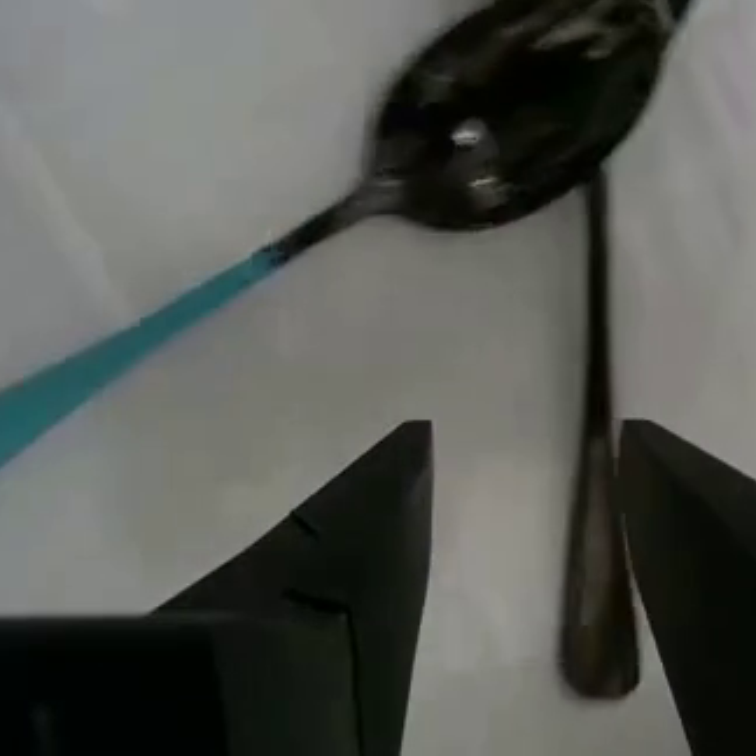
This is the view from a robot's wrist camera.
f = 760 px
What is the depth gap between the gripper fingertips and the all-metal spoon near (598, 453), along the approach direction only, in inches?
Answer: 1.6 inches.
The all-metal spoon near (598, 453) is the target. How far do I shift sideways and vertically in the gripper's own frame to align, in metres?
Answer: 0.014 metres right, 0.022 metres down.
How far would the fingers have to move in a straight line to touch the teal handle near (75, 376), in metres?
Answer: 0.095 metres.
